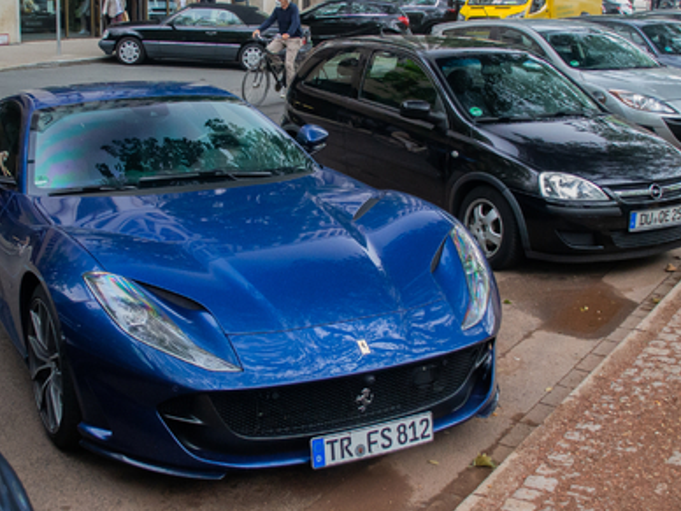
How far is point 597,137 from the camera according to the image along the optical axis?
285 inches

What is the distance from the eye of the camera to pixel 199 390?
136 inches

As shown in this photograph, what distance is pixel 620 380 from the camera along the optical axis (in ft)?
16.1

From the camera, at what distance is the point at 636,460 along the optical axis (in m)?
4.06

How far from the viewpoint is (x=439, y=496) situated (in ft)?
12.9

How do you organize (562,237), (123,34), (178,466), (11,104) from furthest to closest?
(123,34) → (562,237) → (11,104) → (178,466)

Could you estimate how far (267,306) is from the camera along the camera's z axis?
3.72m

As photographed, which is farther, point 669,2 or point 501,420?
point 669,2

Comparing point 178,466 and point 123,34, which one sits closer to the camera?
point 178,466

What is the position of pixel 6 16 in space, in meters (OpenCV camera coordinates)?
(-8.36, -5.97, 23.63)

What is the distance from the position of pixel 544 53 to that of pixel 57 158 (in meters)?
7.40

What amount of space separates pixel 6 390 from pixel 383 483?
199 cm

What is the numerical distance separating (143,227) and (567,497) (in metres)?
2.07

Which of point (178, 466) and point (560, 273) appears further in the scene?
point (560, 273)

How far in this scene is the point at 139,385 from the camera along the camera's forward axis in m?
3.54

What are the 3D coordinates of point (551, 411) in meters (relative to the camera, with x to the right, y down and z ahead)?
(1.00, 0.74, 4.69)

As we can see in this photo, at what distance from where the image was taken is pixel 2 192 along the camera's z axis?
15.9ft

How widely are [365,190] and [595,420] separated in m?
1.60

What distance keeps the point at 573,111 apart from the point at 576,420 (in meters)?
3.91

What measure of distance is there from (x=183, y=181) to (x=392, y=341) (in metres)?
1.63

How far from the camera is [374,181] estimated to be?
8.13m

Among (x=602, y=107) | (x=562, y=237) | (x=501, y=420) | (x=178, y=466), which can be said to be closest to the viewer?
(x=178, y=466)

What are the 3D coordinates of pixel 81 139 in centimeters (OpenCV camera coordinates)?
(-134, -60, 492)
